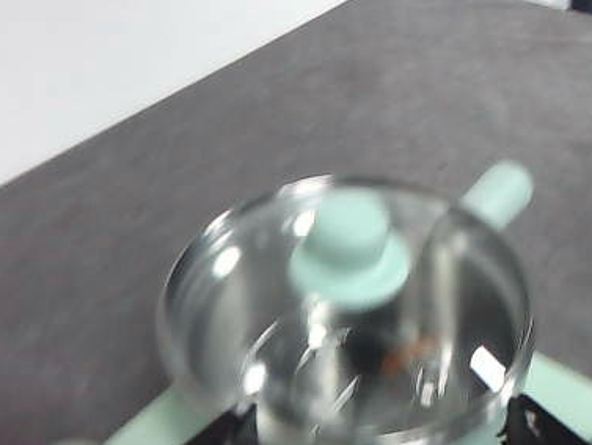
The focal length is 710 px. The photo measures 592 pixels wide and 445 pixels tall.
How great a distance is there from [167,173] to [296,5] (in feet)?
1.050

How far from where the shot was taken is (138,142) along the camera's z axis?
2.253 ft

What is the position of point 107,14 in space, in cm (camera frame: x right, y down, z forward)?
(-16.5, -18.4, 66.9)

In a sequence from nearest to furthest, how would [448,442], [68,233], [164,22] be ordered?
[448,442] < [68,233] < [164,22]

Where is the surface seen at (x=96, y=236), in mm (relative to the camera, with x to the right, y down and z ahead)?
(-154, 12, 583)

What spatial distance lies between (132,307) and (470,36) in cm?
52.2

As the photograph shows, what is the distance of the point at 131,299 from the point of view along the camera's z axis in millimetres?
523

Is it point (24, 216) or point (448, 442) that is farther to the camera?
point (24, 216)

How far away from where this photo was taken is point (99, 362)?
0.479 metres

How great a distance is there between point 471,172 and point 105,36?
1.147 ft

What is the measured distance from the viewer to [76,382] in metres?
0.468

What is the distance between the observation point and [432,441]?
0.249 metres

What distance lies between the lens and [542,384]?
0.365 m

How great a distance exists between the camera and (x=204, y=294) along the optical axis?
0.322m

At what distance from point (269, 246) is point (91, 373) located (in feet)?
0.614

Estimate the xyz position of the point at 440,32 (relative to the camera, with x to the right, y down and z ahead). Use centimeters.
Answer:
(17.0, -22.5, 83.7)

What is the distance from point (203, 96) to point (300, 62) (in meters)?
0.121

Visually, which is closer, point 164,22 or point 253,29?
point 164,22

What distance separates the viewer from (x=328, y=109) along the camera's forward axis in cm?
71.5

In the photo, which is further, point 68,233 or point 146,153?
point 146,153

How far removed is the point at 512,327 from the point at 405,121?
416mm

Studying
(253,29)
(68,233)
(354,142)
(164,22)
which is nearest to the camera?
(68,233)

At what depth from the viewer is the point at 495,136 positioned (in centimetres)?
66.1
